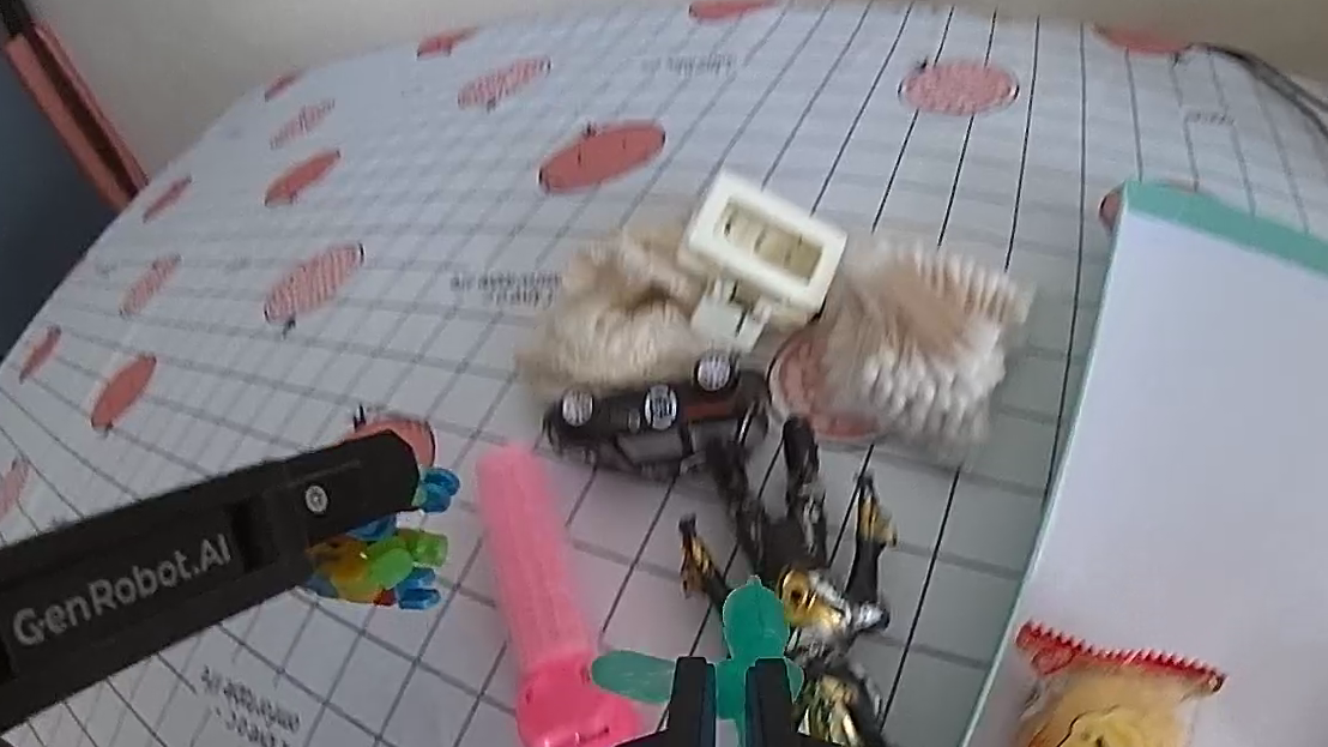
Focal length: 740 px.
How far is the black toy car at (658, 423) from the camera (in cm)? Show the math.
Actual span ≈ 6.9 cm
Endpoints: (557, 449), (767, 396)
Apparent span = √((767 - 557)² + (449 - 396)²) = 217 px
Depth = focal length · actual span / apparent span = 740 · 6.9 / 217 = 23.5 cm
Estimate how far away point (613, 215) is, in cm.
33.9
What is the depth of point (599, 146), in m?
0.381
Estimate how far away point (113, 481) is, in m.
0.333
